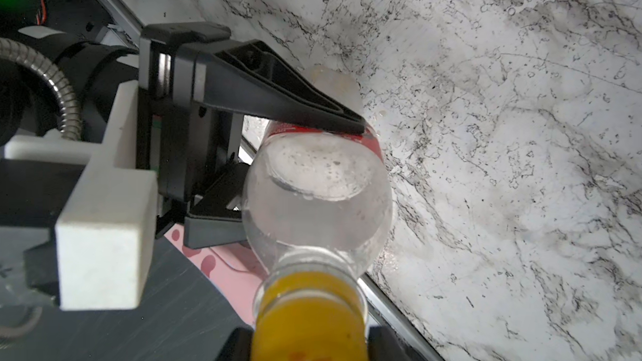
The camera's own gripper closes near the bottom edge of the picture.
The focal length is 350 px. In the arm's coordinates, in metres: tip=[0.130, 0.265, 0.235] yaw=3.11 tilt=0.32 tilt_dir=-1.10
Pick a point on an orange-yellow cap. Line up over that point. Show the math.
Orange-yellow cap: at (309, 347)
Going straight down, the gripper lands at: (318, 352)
Error right in the picture ≈ 0.001 m
Error up in the picture ≈ 0.013 m
Picture right, in the arm's axes = (cos(yaw), sin(yaw)) = (cos(3.11), sin(3.11)) = (-1.000, 0.032)
Picture up, in the arm's axes = (-sin(yaw), cos(yaw)) = (-0.032, -1.000)
Move = error right × picture right + error up × picture up = 0.001 × (-1.000, 0.032) + 0.013 × (-0.032, -1.000) = (-0.001, -0.013) m
Target = tip + move = (0.130, 0.265) + (-0.001, -0.013) = (0.129, 0.252) m
Length of the move = √((-0.001)² + (-0.013)²) = 0.013 m
Lined up before moving (within 0.02 m)? 0.013 < 0.02, so yes
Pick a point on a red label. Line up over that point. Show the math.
Red label: at (278, 128)
Going straight down, the gripper lands at: (318, 352)
Error right in the picture ≈ -0.031 m
Error up in the picture ≈ 0.047 m
Picture right, in the arm's axes = (cos(yaw), sin(yaw)) = (cos(3.11), sin(3.11)) = (-1.000, 0.032)
Picture up, in the arm's axes = (-sin(yaw), cos(yaw)) = (-0.032, -1.000)
Move = error right × picture right + error up × picture up = -0.031 × (-1.000, 0.032) + 0.047 × (-0.032, -1.000) = (0.029, -0.048) m
Target = tip + move = (0.130, 0.265) + (0.029, -0.048) = (0.159, 0.217) m
Length of the move = √(0.029² + (-0.048)²) = 0.056 m
Lined up before moving (within 0.02 m)? 0.056 ≥ 0.02, so no
